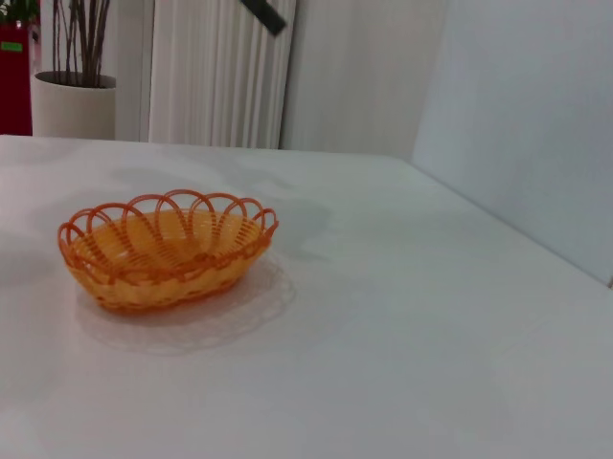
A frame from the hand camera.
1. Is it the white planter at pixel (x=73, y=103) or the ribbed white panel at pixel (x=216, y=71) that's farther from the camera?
My answer is the white planter.
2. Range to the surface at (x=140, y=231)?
I'd estimate 0.464 m.
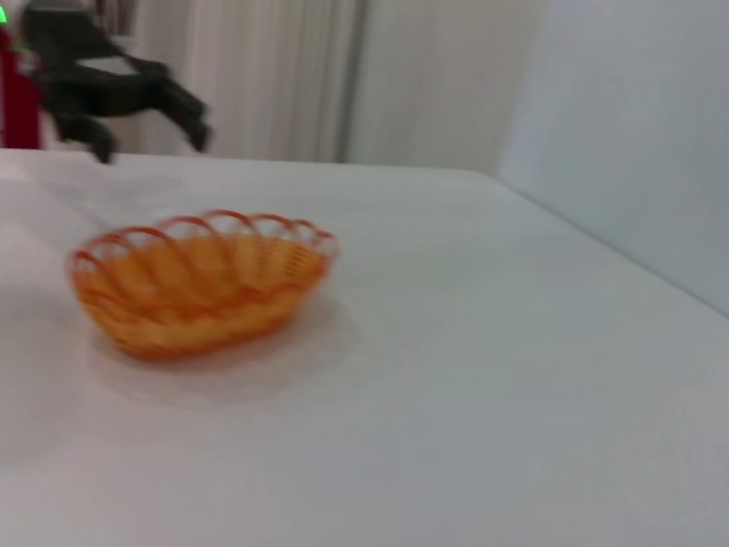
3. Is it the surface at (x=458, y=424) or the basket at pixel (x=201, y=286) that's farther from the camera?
My answer is the basket at pixel (x=201, y=286).
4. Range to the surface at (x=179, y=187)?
I'd estimate 0.675 m.
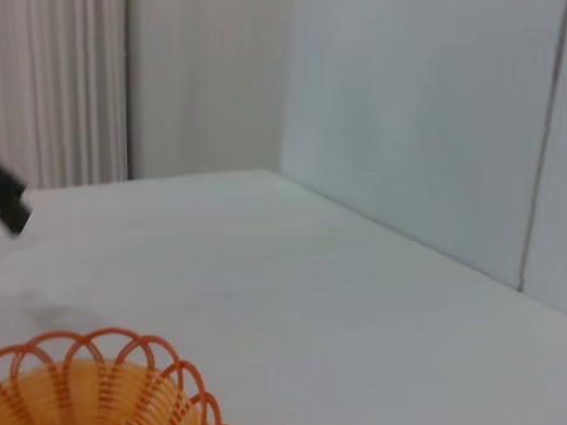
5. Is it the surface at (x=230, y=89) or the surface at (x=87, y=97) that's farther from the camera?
My answer is the surface at (x=87, y=97).
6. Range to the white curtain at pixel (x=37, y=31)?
I'd estimate 1.610 m.
